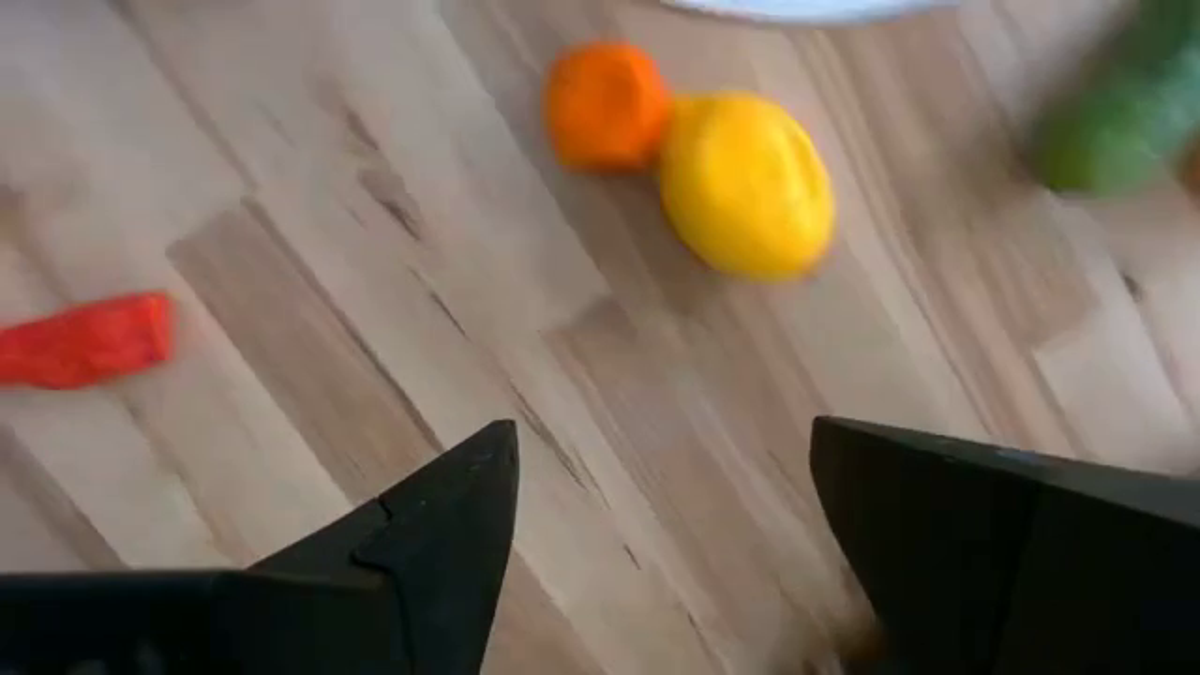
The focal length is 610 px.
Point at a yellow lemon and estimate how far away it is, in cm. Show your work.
Pixel: (747, 195)
Endpoints: (747, 94), (747, 274)
Size in pixels = 274 - 94 = 180 px
True size ≈ 5.7 cm
Distance = focal length × true size / size in pixels = 610 × 5.7 / 180 = 19.3 cm
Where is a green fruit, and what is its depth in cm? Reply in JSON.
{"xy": [1114, 139], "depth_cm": 20.1}
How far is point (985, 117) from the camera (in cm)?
23.7
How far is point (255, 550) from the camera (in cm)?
24.5
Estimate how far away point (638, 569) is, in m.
0.26
